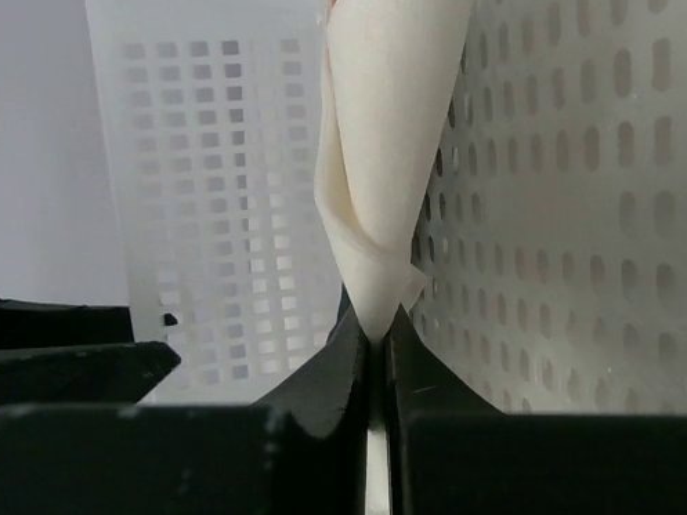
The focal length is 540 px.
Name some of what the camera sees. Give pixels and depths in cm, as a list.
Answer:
- white slotted basket (631, 187): 10.9 cm
- paper napkin (380, 118): 10.6 cm

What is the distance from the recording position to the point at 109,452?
3.5cm

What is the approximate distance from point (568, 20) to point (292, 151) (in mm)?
198

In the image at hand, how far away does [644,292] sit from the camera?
11.1 centimetres

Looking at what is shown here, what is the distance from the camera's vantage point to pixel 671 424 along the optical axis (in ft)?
0.111

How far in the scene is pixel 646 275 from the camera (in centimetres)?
10.9

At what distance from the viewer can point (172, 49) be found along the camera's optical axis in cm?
27.6

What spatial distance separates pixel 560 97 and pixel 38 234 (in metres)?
0.456

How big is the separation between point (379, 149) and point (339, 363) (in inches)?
1.69

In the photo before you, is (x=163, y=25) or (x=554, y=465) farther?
(x=163, y=25)

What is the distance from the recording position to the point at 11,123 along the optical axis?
16.97 inches

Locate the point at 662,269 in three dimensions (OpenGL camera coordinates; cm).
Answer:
(6.5, -0.3, -10.5)

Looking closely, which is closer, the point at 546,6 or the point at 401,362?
the point at 401,362

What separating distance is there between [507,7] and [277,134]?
0.178 m

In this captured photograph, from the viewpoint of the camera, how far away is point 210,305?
0.974 feet

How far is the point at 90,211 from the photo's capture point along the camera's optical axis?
47.4 cm

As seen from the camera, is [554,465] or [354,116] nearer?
[554,465]

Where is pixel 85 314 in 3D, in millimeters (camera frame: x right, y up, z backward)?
(-129, -28, -282)
